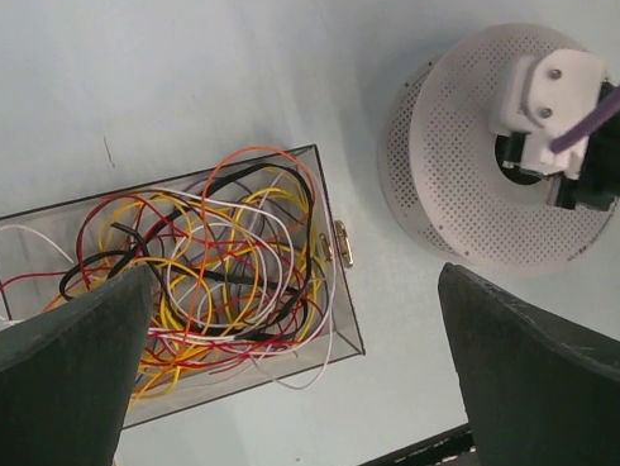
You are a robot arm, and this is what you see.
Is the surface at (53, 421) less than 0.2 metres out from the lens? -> yes
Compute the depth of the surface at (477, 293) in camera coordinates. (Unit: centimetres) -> ~12.0 centimetres
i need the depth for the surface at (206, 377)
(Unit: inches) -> ~16.0 inches
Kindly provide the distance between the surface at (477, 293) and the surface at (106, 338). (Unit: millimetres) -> ~89 millimetres
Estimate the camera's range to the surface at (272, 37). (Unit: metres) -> ~0.405 metres
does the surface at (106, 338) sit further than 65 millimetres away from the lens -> yes
